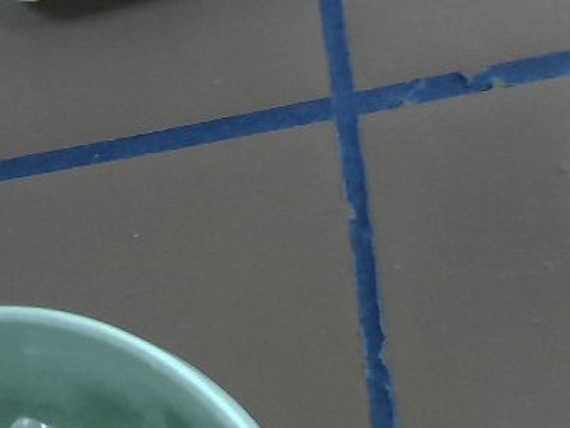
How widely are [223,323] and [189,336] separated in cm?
1.6

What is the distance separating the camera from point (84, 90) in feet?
1.09

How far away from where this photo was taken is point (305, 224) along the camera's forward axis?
0.30 m

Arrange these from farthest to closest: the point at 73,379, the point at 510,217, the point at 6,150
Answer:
the point at 6,150, the point at 510,217, the point at 73,379

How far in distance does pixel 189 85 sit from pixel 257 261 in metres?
0.09

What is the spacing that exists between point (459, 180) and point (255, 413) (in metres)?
0.13

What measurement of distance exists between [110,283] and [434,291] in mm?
142

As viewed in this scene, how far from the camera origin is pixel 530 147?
284 millimetres

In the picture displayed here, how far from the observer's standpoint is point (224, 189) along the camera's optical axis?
12.27 inches

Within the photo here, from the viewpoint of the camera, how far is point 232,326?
303 mm

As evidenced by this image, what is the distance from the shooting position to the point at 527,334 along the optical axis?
0.905 ft

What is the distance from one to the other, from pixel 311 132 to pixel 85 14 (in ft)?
0.41

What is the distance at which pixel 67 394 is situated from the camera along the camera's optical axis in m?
0.20

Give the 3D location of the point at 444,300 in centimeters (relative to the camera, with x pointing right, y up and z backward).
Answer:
(6.3, -3.4, -28.4)

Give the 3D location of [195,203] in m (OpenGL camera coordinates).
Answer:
(-0.039, 0.005, -0.314)

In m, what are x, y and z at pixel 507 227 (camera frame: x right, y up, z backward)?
(0.087, -0.006, -0.282)

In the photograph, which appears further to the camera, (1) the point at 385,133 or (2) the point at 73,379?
(1) the point at 385,133

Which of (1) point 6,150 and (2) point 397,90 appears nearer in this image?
(2) point 397,90

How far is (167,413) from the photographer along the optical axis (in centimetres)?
20.5

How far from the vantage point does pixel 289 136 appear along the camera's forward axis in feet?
1.01

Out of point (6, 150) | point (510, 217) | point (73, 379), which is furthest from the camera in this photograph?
point (6, 150)

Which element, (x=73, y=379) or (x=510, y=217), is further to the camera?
(x=510, y=217)

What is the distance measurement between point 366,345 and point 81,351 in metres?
0.13
